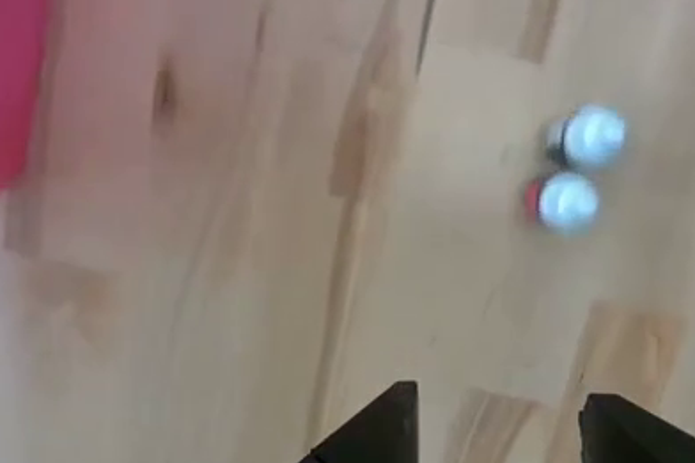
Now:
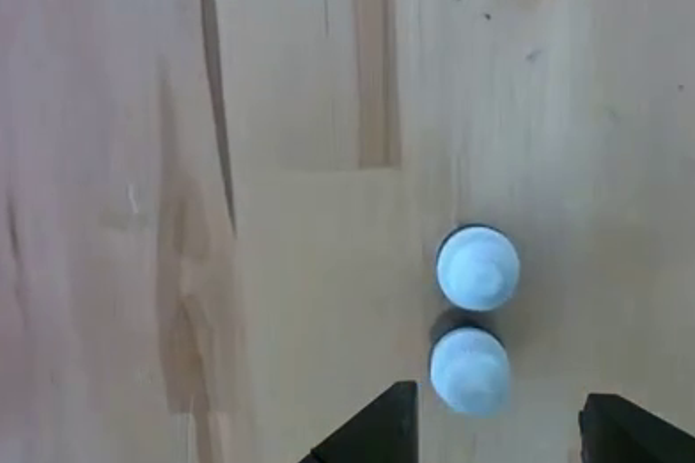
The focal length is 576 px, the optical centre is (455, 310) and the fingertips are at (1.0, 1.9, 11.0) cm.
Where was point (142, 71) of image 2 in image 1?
out of view
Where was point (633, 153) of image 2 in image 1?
out of view
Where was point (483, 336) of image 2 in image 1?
[584, 181]
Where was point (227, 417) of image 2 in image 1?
[367, 211]
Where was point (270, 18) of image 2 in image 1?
out of view
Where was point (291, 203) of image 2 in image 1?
[462, 68]
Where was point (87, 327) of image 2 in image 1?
[290, 114]
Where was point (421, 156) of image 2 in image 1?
[559, 61]
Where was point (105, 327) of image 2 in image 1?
[303, 118]
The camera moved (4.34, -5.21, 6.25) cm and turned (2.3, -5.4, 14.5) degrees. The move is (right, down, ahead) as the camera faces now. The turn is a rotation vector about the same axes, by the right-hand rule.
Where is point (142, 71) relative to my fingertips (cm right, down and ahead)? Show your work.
In image 1: out of view, so can't triangulate
Depth by eye: about 14.0 cm
Right of the camera = (x - centre x) * depth / focal length = (142 - 455) * 14.0 / 576 = -7.6 cm
Down from the camera = (y - centre y) * depth / focal length = (71 - 310) * 14.0 / 576 = -5.8 cm
From the fingertips = (right, down, depth) - fingertips = (-7.6, -5.8, 14.0) - (1.0, 1.9, 11.0) = (-8.6, -7.7, 3.0) cm
Between the fingers? no
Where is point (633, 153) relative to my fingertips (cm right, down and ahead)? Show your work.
In image 1: out of view, so can't triangulate
Depth by eye: about 15.0 cm
Right of the camera = (x - centre x) * depth / focal length = (633 - 455) * 15.0 / 576 = 4.6 cm
Down from the camera = (y - centre y) * depth / focal length = (153 - 310) * 15.0 / 576 = -4.1 cm
From the fingertips = (right, down, depth) - fingertips = (4.6, -4.1, 15.0) - (1.0, 1.9, 11.0) = (3.6, -6.0, 4.0) cm
Between the fingers? no
